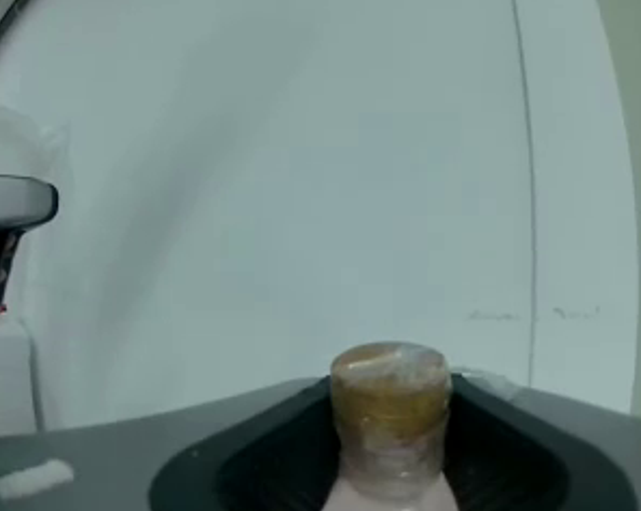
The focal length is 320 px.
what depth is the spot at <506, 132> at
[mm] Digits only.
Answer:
257
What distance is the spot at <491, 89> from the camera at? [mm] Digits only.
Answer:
263
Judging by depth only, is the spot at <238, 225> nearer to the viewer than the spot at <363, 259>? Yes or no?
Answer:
No.
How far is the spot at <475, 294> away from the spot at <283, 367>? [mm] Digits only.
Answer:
214
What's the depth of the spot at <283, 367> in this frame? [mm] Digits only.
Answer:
355
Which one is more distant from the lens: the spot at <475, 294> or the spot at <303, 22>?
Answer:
spot at <303, 22>
